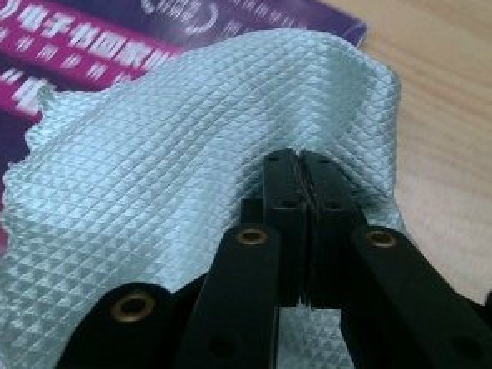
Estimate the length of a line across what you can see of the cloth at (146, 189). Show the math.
True size ≈ 11.2 cm
Edges: (9, 243), (400, 92)
Size in pixels = √((400 - 9)² + (243 - 92)²) = 419 px
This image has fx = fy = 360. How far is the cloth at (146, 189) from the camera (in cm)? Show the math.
Distance from the camera = focal length × true size / size in pixels = 360 × 11.2 / 419 = 9.6 cm
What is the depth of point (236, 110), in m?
0.099
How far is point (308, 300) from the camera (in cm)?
8.1
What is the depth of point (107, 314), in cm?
5.3
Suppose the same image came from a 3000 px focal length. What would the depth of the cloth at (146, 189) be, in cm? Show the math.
Distance from the camera = focal length × true size / size in pixels = 3000 × 11.2 / 419 = 80.2 cm
